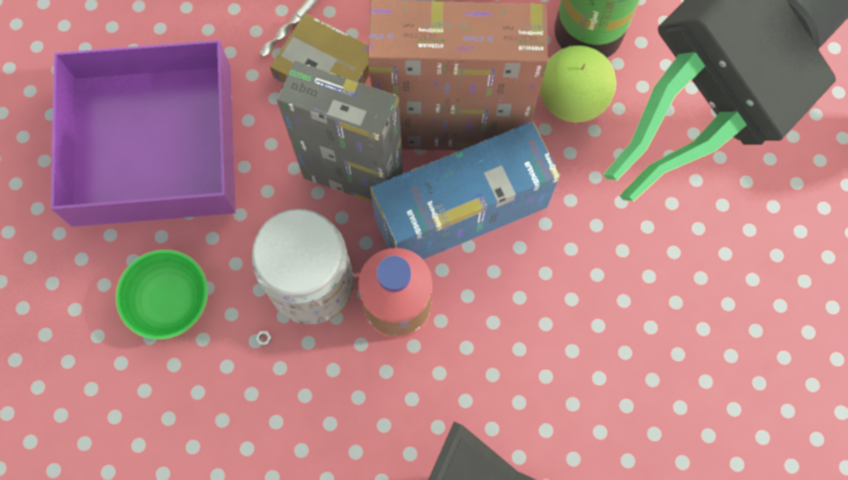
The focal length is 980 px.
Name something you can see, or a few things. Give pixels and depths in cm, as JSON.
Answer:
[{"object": "box", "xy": [458, 67], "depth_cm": 84.0}, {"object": "bin", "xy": [142, 134], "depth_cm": 102.9}]

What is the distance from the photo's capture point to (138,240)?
1.000 metres

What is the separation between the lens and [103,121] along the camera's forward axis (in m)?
1.033

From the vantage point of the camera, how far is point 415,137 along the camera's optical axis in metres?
0.995

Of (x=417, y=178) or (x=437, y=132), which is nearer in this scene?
(x=417, y=178)

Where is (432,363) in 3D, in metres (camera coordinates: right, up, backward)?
(0.008, -0.122, -0.966)

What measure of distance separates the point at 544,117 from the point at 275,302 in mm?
349

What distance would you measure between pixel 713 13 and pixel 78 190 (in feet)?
2.190

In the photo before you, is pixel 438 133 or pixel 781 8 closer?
pixel 781 8

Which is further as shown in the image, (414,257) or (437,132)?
(437,132)

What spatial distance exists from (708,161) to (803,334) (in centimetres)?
20.0

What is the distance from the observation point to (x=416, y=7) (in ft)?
2.752

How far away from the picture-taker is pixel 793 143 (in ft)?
3.384

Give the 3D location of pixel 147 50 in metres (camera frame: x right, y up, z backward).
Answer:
(-0.282, 0.193, -1.001)

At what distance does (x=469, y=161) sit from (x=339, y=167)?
12.5 cm

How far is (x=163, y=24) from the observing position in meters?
1.068

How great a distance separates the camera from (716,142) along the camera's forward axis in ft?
2.193

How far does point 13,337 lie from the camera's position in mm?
972
